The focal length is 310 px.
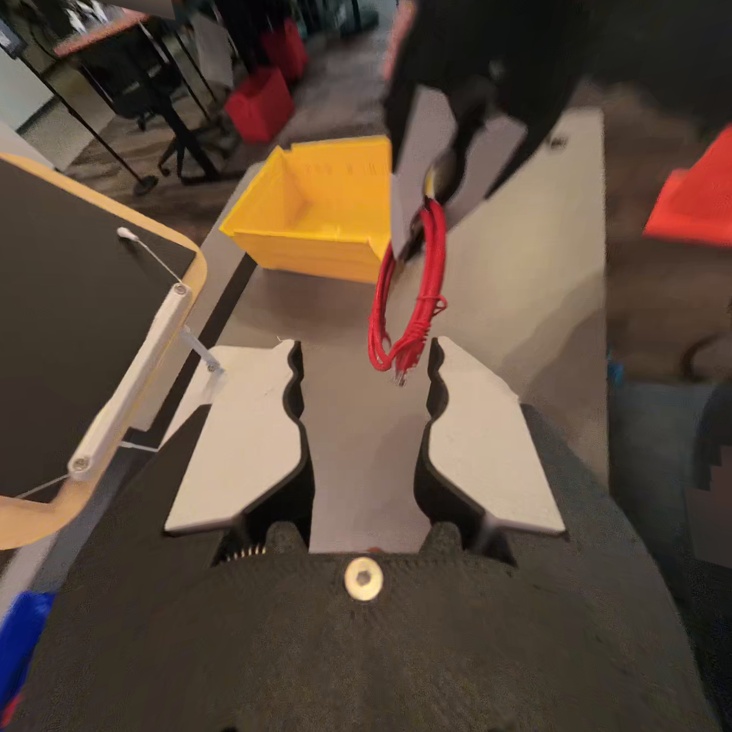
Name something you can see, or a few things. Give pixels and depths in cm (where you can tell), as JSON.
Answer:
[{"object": "counter", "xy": [348, 416], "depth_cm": 40.8}, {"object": "red cable", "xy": [412, 301]}, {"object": "yellow bin", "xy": [317, 214], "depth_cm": 62.0}]

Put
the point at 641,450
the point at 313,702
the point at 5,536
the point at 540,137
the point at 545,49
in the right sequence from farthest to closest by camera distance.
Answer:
the point at 641,450
the point at 5,536
the point at 540,137
the point at 545,49
the point at 313,702

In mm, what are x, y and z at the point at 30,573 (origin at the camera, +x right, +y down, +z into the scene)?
(-494, 305, 452)

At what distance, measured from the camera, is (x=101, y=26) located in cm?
154.7

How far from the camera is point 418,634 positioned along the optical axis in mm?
43

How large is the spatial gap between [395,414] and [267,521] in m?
0.33

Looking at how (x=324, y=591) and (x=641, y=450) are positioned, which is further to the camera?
(x=641, y=450)

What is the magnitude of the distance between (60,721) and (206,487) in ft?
0.11

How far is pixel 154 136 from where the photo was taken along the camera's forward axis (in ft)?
10.40

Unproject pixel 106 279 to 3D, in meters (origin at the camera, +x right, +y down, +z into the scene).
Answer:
(-0.272, -0.090, 0.322)

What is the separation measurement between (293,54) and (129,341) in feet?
11.32

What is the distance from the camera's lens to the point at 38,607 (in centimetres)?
30.8

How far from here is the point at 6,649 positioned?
31.5 cm

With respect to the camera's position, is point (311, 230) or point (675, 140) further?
point (675, 140)

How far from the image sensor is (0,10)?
391.5 centimetres

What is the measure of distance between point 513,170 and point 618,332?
1.13m

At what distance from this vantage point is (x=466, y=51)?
5.37 inches

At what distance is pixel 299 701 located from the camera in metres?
0.04
